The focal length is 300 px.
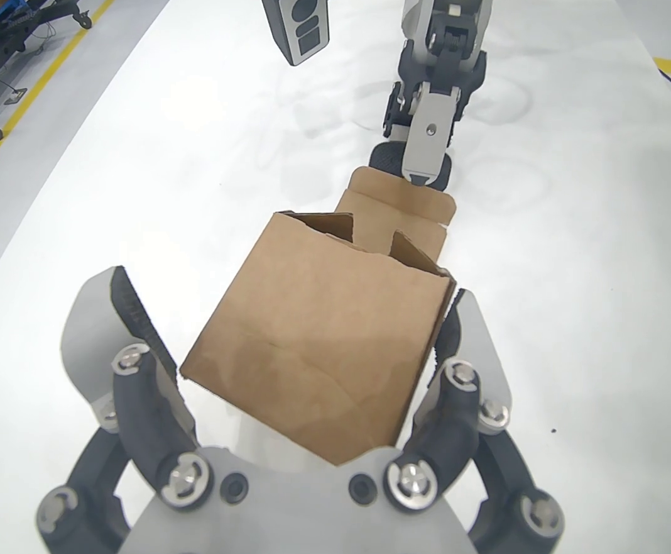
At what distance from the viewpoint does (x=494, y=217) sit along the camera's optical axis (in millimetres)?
229

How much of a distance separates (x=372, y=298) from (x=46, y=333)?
0.239 meters

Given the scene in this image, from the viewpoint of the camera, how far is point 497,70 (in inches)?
11.74

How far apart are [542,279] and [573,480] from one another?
11.7 centimetres

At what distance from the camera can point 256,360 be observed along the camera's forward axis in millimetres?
104

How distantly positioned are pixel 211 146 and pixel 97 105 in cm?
16.8

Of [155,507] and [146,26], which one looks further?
[146,26]

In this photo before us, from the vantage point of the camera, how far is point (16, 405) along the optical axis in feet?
0.552

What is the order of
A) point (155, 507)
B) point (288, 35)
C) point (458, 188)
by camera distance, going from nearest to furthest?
point (155, 507) < point (288, 35) < point (458, 188)

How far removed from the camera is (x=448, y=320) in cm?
11.5

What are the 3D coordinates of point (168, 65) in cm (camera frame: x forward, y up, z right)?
(31.7, 24.5, -19.1)

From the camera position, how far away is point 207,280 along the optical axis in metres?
0.208

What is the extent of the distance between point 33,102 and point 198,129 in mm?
1970

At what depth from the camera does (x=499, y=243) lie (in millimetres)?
220

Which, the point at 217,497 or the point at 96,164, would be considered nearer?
the point at 217,497

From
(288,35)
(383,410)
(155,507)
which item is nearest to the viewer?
(155,507)

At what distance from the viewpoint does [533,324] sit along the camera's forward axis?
19.6 centimetres

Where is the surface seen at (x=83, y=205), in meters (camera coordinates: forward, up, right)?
(0.238, 0.063, -0.223)

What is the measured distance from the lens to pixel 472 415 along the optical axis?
7.8 cm

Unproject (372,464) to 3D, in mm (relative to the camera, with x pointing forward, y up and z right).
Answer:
(63, -39, 8)

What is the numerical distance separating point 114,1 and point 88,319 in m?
2.883

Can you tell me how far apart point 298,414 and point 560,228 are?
0.751ft

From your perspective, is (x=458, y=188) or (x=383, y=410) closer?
(x=383, y=410)
